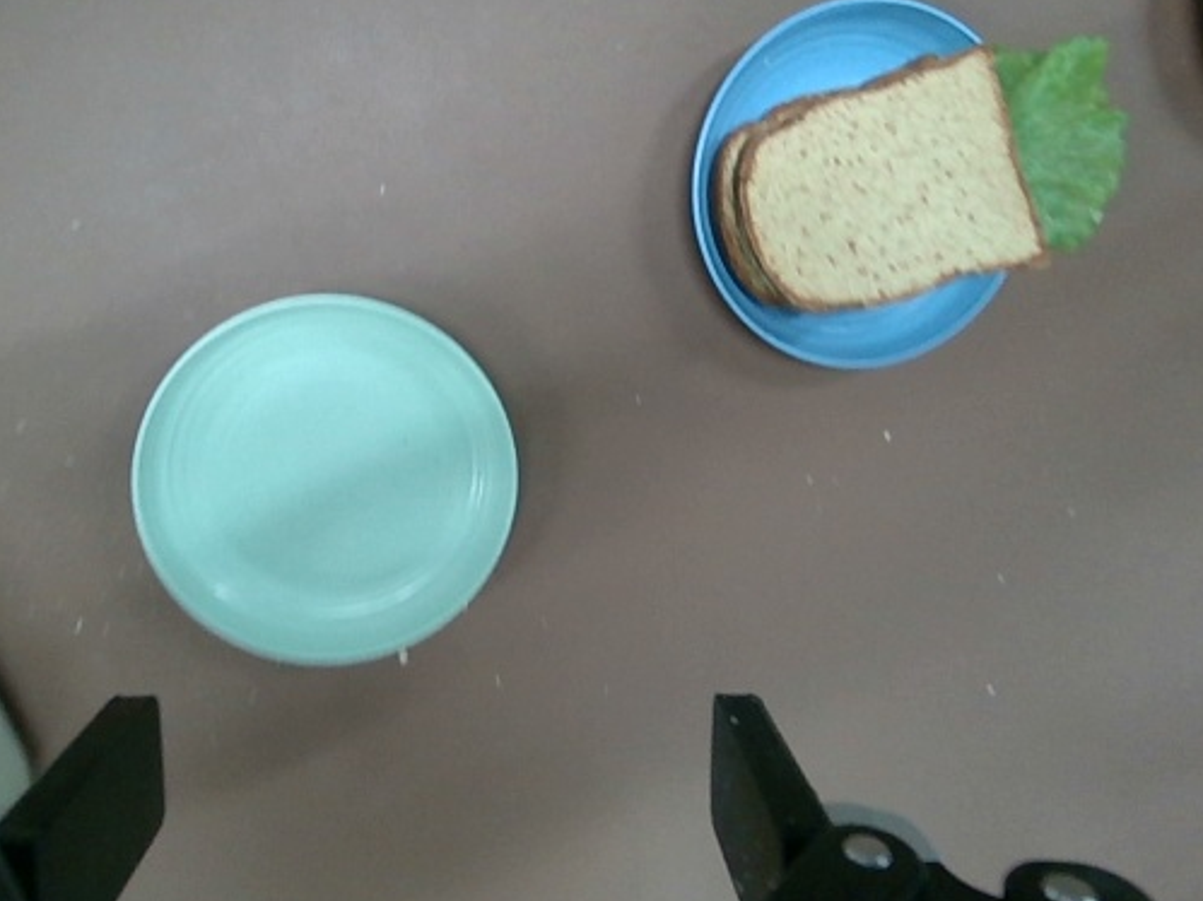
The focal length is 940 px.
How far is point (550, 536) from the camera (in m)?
0.534
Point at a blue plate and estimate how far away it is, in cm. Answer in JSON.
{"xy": [854, 39], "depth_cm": 50.3}
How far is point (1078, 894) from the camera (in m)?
0.093
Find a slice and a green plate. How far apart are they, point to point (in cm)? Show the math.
Slice: pixel (881, 193), depth ≈ 47.3 cm
Green plate: pixel (329, 461), depth ≈ 50.1 cm
Gap across the image ≈ 31.7 cm
Depth gap = 50.1 - 47.3 = 2.8 cm
Straight-line distance = sqrt(gap across the image^2 + depth gap^2) = sqrt(31.7^2 + 2.8^2) = 31.8 cm
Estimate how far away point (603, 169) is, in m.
0.504
